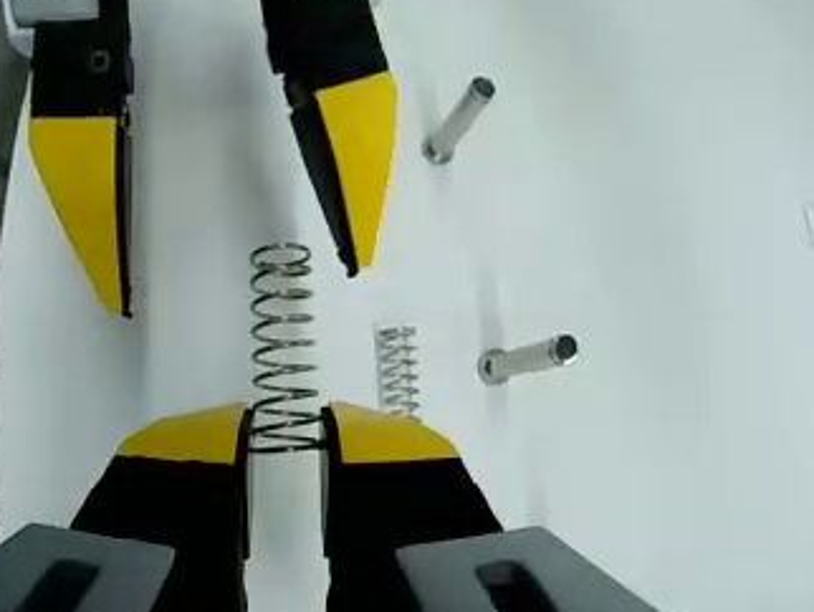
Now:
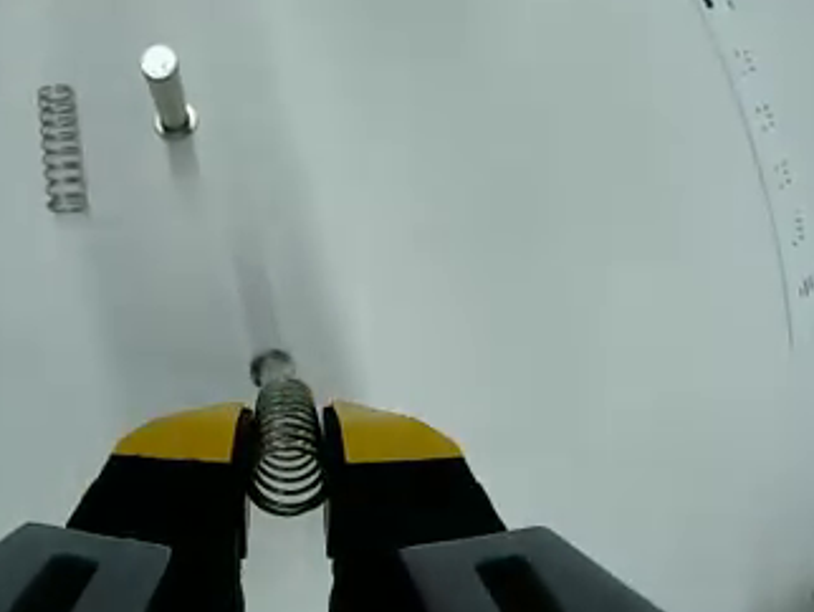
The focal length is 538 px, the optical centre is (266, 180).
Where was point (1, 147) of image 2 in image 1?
[326, 370]
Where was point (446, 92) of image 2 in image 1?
[668, 349]
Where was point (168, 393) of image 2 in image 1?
hidden
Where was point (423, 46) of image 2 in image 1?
[658, 309]
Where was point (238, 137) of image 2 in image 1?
[538, 386]
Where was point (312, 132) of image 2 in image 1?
[587, 383]
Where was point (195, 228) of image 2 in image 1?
[500, 463]
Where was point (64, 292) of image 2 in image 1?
hidden
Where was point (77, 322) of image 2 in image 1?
hidden
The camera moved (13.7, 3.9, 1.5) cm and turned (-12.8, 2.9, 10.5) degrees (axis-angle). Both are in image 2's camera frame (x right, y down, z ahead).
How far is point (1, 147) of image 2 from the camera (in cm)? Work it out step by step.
In image 1: (326, 370)
Lens distortion: too large to triangulate
Depth by eye ≈ 21.0 cm
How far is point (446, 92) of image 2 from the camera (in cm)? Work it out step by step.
In image 1: (668, 349)
Lens distortion: too large to triangulate
Depth by eye ≈ 23.0 cm
